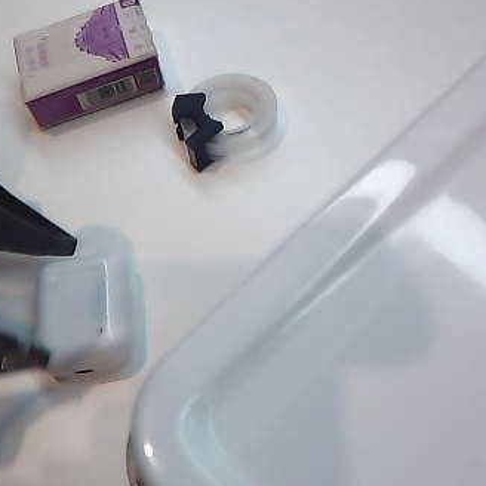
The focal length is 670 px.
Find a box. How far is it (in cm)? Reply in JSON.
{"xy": [92, 61], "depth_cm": 35.0}
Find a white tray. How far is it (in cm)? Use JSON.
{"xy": [375, 443], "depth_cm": 24.6}
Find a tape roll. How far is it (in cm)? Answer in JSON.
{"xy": [240, 98], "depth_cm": 33.6}
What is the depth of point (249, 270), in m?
0.30
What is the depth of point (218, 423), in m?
0.26
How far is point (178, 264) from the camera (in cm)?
30.7
